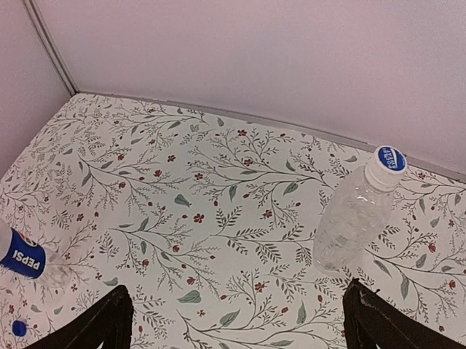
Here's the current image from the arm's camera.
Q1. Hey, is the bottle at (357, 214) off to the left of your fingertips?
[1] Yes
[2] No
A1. 2

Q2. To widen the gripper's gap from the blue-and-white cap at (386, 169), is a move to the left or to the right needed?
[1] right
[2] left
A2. 2

